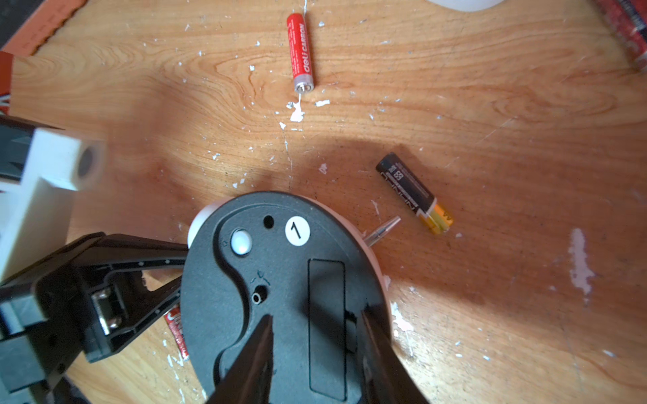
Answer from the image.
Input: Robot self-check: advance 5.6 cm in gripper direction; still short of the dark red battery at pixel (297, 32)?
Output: Yes.
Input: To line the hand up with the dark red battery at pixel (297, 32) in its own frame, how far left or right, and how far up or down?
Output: 0.6 in to the left, 4.4 in up.
